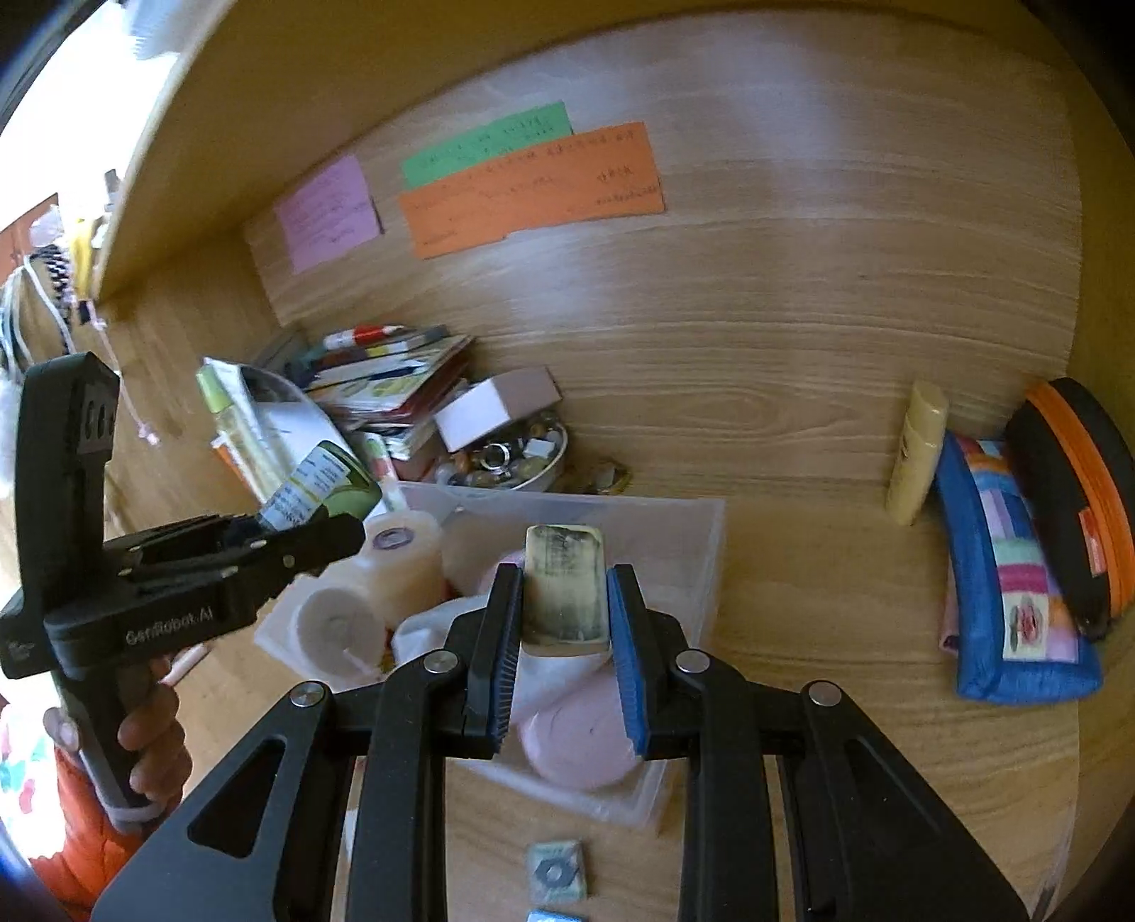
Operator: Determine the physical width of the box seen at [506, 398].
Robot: 3.4 cm
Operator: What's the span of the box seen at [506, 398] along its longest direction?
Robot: About 9.8 cm.
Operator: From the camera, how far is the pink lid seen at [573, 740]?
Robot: The depth is 16.5 cm.
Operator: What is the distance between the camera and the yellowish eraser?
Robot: Roughly 12.3 cm.
